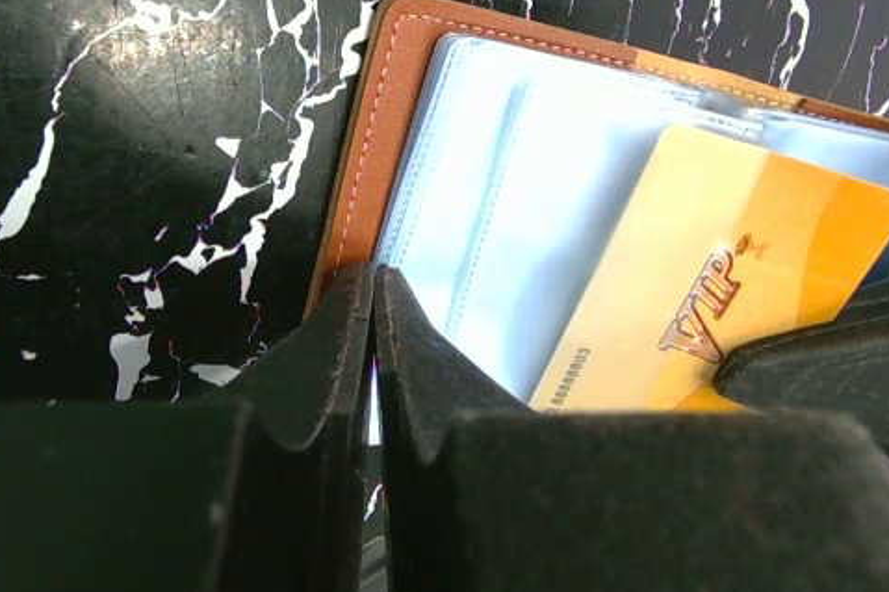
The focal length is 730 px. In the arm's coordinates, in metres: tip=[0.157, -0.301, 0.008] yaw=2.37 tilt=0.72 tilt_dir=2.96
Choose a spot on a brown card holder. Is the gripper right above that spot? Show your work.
Brown card holder: at (414, 21)
Going straight down, the gripper lands at: (353, 269)
Gap right in the image ≈ 0.011 m
Gap up in the image ≈ 0.052 m
Image right, in the arm's axes = (cos(yaw), sin(yaw)) = (cos(2.37), sin(2.37)) = (-0.717, 0.697)
Image up, in the arm's axes = (-sin(yaw), cos(yaw)) = (-0.697, -0.717)
Move = gap right * image right + gap up * image up = 0.011 * (-0.717, 0.697) + 0.052 * (-0.697, -0.717) = (-0.044, -0.030) m
Goal = tip + move = (0.157, -0.301) + (-0.044, -0.030) = (0.113, -0.331) m
Distance to move = sqrt((-0.044)^2 + (-0.030)^2) = 0.053 m
Lined up (within 0.02 m)? 0.053 >= 0.02, so no
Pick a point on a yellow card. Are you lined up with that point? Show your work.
Yellow card: at (739, 244)
Going straight down, the gripper lands at: (353, 269)
Gap right in the image ≈ 0.067 m
Gap up in the image ≈ 0.006 m
Image right, in the arm's axes = (cos(yaw), sin(yaw)) = (cos(2.37), sin(2.37)) = (-0.717, 0.697)
Image up, in the arm's axes = (-sin(yaw), cos(yaw)) = (-0.697, -0.717)
Move = gap right * image right + gap up * image up = 0.067 * (-0.717, 0.697) + 0.006 * (-0.697, -0.717) = (-0.052, 0.042) m
Goal = tip + move = (0.157, -0.301) + (-0.052, 0.042) = (0.105, -0.259) m
Distance to move = sqrt((-0.052)^2 + 0.042^2) = 0.067 m
Lined up (within 0.02 m)? 0.067 >= 0.02, so no
